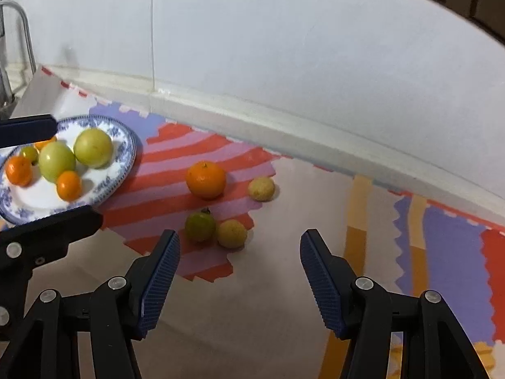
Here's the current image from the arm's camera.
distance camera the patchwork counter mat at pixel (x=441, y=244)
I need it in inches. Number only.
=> 9.2
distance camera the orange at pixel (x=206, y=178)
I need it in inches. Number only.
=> 9.9
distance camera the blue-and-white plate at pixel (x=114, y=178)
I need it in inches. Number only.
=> 10.2
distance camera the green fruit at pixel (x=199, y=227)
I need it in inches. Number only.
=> 8.5
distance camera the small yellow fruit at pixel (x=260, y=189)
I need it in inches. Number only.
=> 10.2
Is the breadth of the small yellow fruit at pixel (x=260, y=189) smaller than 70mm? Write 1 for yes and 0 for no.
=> 1
